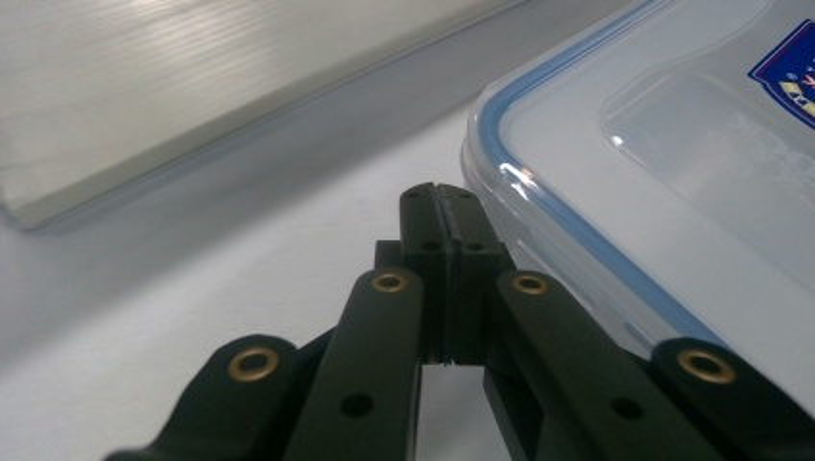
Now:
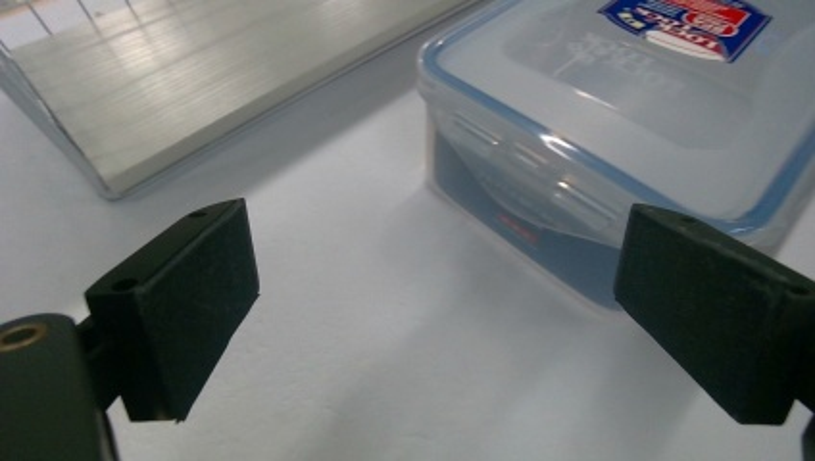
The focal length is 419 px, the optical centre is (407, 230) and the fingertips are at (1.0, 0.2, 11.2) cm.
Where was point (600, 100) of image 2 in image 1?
[755, 251]
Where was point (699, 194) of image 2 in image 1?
out of view
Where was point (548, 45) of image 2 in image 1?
[676, 128]
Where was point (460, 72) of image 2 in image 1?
[535, 156]
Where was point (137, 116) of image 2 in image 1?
[76, 105]
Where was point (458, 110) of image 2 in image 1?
[532, 234]
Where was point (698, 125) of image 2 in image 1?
out of view
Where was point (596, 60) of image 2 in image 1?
[756, 173]
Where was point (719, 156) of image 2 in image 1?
out of view
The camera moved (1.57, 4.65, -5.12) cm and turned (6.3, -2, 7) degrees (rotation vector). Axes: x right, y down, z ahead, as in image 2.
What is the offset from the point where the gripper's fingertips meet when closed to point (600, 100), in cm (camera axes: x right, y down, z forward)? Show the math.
Match in image 1: (755, 251)
Lens distortion: small
Corrected for the turn = (755, 251) rotated by (-6.3, 2, -7) degrees = (786, 254)
Shift in x = 786 − 600 = 186 px
Pixels from centre = 786 − 407 = 379 px
Depth = (focal length × move right − pixels from centre × move ahead) / shift = (419 × 1.57 − 379 × (-5.12)) / 186 = (657.83 − (-1940.48)) / 186 = 2598.31 / 186 = 14.0 cm
Right of the camera = (x − centre x) × depth / focal length = (600 − 407) × 14.0 / 419 = 6.4 cm
Down from the camera = (y − centre y) × depth / focal length = (100 − 230) × 14.0 / 419 = -4.3 cm
From the fingertips = (right, down, depth) − fingertips = (6.4, -4.3, 14.0) − (1.0, 0.2, 11.2) = (5.4, -4.5, 2.8) cm
Would the fingertips close on that exact spot? no
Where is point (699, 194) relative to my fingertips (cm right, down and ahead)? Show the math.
Match in image 1: out of view, so can't triangulate
Depth ≈ 11.6 cm
Right of the camera = (x − centre x) × depth / focal length = (699 − 407) × 11.6 / 419 = 8.1 cm
Down from the camera = (y − centre y) × depth / focal length = (194 − 230) × 11.6 / 419 = -1.0 cm
From the fingertips = (right, down, depth) − fingertips = (8.1, -1.0, 11.6) − (1.0, 0.2, 11.2) = (7.1, -1.2, 0.4) cm
Would the fingertips close on that exact spot? no
